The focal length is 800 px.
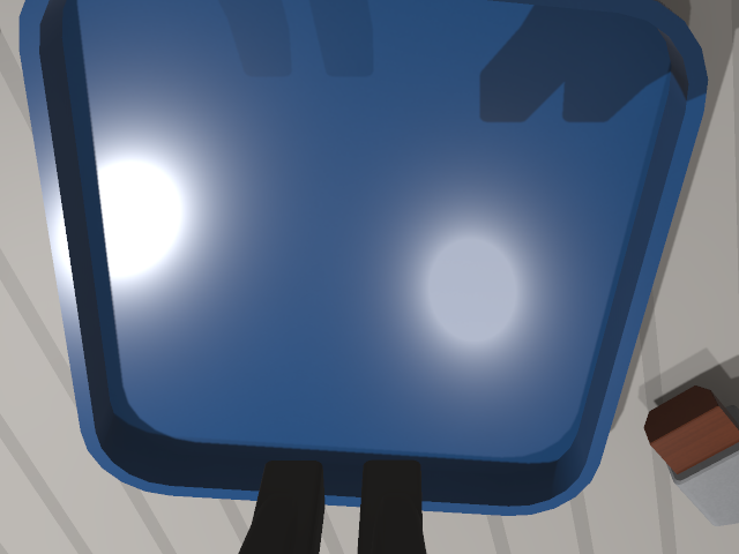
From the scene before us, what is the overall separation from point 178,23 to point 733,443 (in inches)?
6.66

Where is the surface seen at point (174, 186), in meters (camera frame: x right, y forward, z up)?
(-0.044, 0.184, 0.021)

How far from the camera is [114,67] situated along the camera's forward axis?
0.170 metres

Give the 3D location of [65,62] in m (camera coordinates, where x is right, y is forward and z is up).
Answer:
(-0.063, 0.170, 0.045)

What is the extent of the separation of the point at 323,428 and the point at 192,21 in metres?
0.112

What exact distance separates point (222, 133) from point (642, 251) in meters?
0.097

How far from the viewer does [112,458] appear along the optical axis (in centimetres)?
21.4

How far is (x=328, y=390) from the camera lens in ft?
0.701

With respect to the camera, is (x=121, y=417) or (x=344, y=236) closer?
(x=344, y=236)

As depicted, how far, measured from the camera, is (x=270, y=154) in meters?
0.179

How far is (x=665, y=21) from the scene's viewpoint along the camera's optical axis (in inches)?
5.86

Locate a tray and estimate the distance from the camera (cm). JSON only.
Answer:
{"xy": [357, 232], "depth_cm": 18.8}

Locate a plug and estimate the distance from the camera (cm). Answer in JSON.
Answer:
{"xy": [716, 456], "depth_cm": 20.6}

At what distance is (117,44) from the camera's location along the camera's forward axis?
0.551ft

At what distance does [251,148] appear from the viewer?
0.586ft

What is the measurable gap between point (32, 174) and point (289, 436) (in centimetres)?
9.4

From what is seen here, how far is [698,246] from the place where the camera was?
0.190 m
